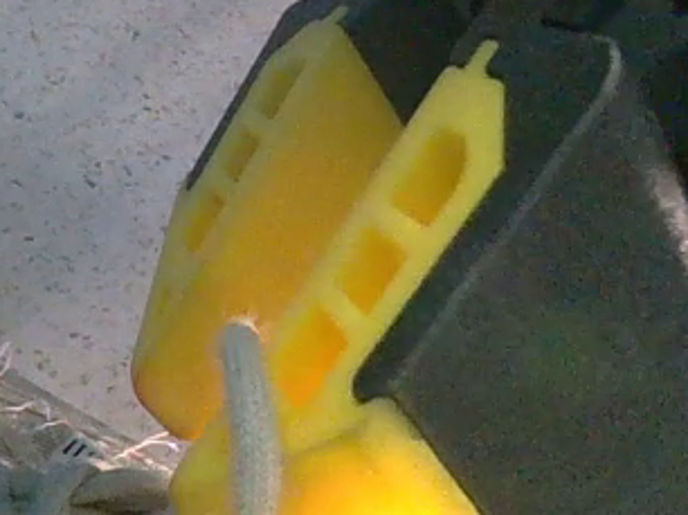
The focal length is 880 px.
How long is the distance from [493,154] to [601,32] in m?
0.014

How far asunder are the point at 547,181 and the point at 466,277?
11 millimetres

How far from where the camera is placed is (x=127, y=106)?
0.328 m

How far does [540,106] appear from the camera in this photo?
0.271 ft

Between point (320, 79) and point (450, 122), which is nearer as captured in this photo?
point (450, 122)

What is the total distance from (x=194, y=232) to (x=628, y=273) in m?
0.071

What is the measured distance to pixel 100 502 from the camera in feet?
0.514

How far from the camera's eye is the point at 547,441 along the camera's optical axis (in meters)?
0.089

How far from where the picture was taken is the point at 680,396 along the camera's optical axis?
9.3 cm

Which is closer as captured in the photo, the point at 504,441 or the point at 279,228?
the point at 504,441

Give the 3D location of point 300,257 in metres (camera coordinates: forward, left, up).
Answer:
(0.132, 0.007, 0.000)

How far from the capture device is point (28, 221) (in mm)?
277

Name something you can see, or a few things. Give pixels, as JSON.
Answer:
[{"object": "thin grey lace", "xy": [246, 432]}]

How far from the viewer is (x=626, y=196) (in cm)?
8.1

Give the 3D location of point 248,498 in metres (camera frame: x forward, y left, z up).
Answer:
(0.086, 0.010, -0.024)

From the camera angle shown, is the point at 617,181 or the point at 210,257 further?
the point at 210,257

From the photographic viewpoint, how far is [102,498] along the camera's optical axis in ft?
0.513

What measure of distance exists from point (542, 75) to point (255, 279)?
59mm
